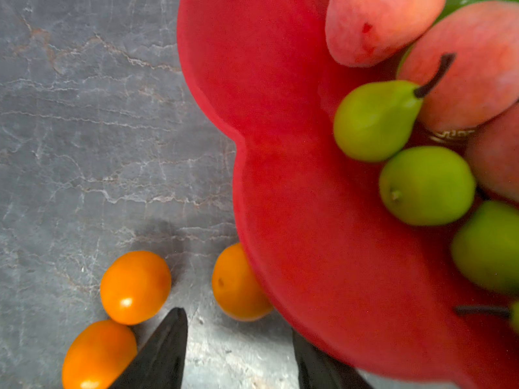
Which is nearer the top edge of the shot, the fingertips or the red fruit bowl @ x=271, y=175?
The red fruit bowl @ x=271, y=175.
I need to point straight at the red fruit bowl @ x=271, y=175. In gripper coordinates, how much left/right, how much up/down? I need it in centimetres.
Right 1.1 centimetres, up 5.7 centimetres.
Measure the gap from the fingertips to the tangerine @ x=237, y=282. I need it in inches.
0.6 inches.
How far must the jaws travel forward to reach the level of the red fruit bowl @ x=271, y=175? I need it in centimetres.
1.3 centimetres.
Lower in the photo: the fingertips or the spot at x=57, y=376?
The spot at x=57, y=376.
